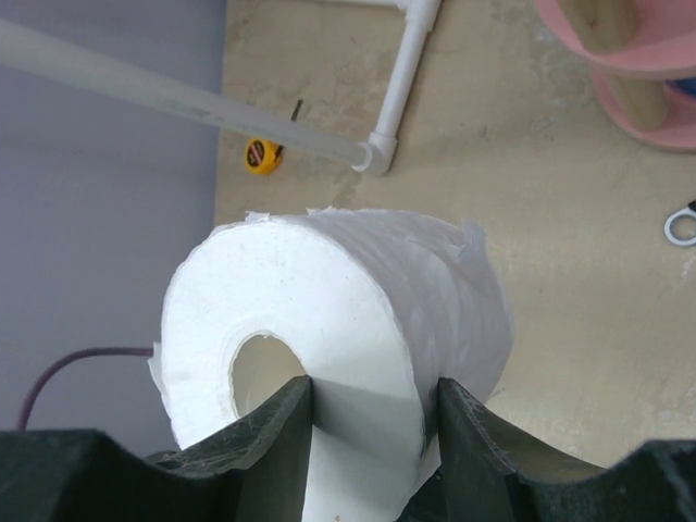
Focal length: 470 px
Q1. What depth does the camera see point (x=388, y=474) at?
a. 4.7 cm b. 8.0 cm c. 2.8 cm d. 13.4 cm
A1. d

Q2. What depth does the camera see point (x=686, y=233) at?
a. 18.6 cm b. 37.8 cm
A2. b

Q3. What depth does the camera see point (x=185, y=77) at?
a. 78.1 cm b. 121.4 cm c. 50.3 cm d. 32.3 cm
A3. a

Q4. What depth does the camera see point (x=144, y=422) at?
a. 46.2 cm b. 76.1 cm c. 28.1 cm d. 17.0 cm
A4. b

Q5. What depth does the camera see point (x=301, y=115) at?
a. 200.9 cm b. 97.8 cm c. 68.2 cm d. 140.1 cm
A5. c

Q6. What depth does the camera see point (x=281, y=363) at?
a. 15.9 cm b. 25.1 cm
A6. a

